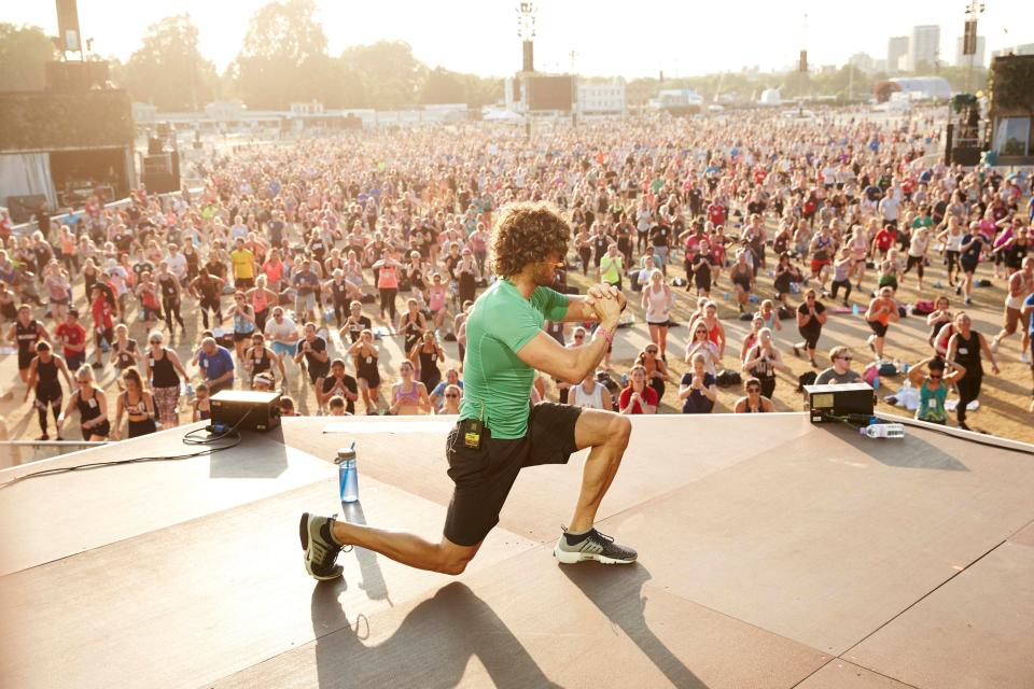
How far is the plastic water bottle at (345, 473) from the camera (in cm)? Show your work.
Edges: (345, 447), (349, 504)
True span ≈ 30.7 cm
Span in pixels = sqrt((349 - 345)^2 + (504 - 447)^2) = 57 px
Focal length ≈ 900 px
Distance from the camera = focal length * true span / span in pixels = 900 * 30.7 / 57 = 484.7 cm
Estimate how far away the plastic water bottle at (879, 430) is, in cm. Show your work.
Edges: (860, 430), (904, 430)
True span ≈ 27.8 cm
Span in pixels = 904 - 860 = 44 px
Distance from the camera = focal length * true span / span in pixels = 900 * 27.8 / 44 = 568.6 cm
